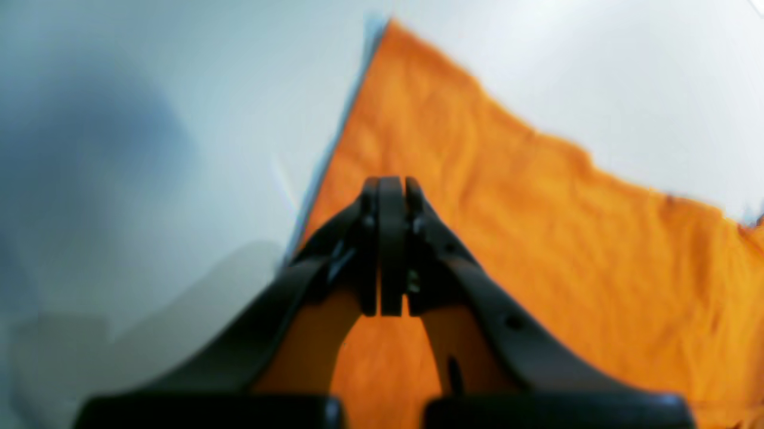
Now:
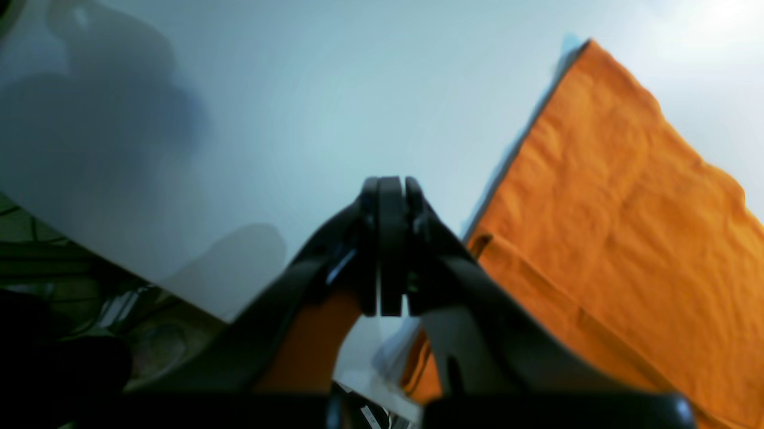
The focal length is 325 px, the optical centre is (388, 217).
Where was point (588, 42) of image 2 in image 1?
[390, 20]
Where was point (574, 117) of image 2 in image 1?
[388, 110]
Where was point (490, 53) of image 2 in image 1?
[273, 52]
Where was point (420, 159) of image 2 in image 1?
[202, 198]
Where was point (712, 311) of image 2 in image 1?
[571, 284]
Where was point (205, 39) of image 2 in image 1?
out of view
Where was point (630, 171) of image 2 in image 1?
[462, 159]
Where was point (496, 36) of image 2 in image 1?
[277, 30]
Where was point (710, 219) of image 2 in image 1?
[554, 191]
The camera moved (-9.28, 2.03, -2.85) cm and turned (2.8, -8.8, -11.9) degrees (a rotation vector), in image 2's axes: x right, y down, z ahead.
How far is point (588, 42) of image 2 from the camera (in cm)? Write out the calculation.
Same point in image 1: (390, 20)
Lens distortion: small
With the camera's turn undone = (390, 20) rotated by (-2.8, 8.8, 11.9) degrees = (478, 47)
Parallax in x = 478 - 588 = -110 px
Pixels from centre = 478 - 388 = 90 px
Depth = (focal length · move right - pixels from centre · move ahead) / parallax = (325 · (-9.28) - 90 · (-2.85)) / (-110) = (-3016 - (-256.5)) / (-110) = -2759.5 / (-110) = 25.1 cm
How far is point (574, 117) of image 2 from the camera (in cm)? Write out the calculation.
Same point in image 1: (388, 110)
Lens distortion: small
With the camera's turn undone = (388, 110) rotated by (-2.8, 8.8, 11.9) degrees = (458, 133)
Parallax in x = 458 - 574 = -116 px
Pixels from centre = 458 - 388 = 70 px
Depth = (focal length · move right - pixels from centre · move ahead) / parallax = (325 · (-9.28) - 70 · (-2.85)) / (-116) = (-3016 - (-199.5)) / (-116) = -2816.5 / (-116) = 24.3 cm
